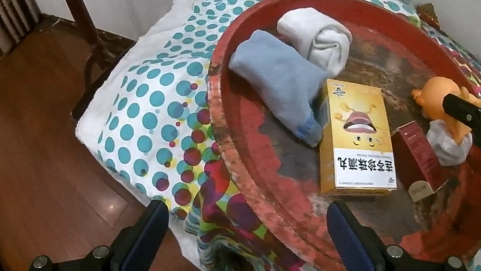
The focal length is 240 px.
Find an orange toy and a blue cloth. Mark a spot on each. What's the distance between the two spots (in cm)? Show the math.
Orange toy: at (437, 87), depth ~ 18.5 cm
Blue cloth: at (288, 82), depth ~ 16.7 cm
Difference in the image plane ~ 17.0 cm
Depth difference = 18.5 - 16.7 = 1.8 cm
Total distance = sqrt(difference in the image plane**2 + depth difference**2) = sqrt(17.0**2 + 1.8**2) = 17.1 cm
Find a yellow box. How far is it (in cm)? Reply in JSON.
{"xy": [356, 153], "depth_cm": 14.9}
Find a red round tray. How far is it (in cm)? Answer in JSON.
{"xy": [273, 167], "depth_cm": 17.7}
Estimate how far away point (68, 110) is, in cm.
93.9
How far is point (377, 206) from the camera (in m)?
0.164
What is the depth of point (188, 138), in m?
0.334
